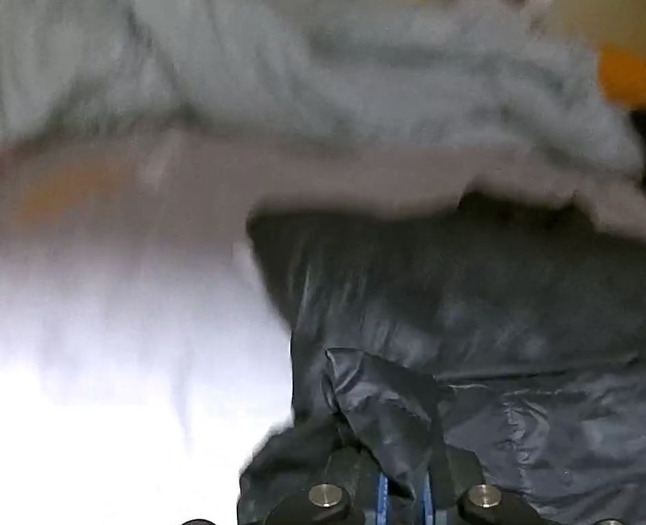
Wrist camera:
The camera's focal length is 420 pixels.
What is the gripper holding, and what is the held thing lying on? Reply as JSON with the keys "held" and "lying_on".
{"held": "shiny black fabric item", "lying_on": "pale sheet-like surface"}

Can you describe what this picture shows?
A gripper pinches a fold of shiny dark fabric spread on a pale surface, with a crumpled grey cloth behind it and a bright glare on the left.

Give me the range from the camera to the white bed located at [58, 368]. In millimeters, please. No need to be exact. Just the number.
210

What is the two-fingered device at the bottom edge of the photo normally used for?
Grasping and holding objects

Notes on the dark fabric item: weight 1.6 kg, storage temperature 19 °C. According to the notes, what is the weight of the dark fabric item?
1.6 kg

Let me know whether the crumpled light blue-grey quilt located at [194, 54] is farther from the camera than 400 mm. Reply YES or NO.
YES

